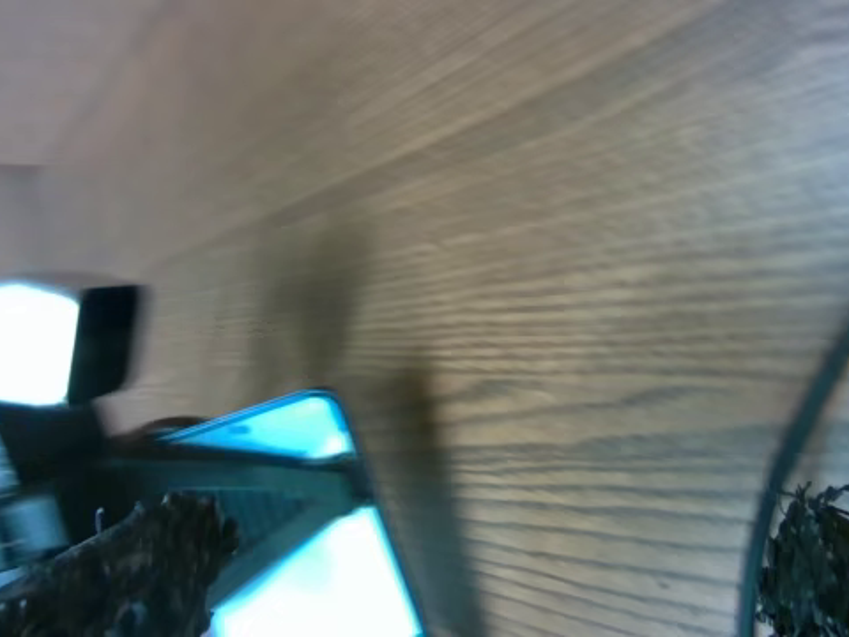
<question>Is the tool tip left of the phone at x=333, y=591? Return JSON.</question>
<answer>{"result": false}</answer>
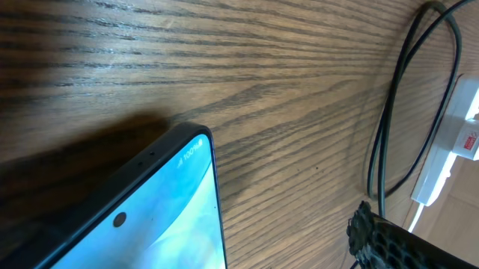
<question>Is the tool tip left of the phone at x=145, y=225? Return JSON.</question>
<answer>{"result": false}</answer>
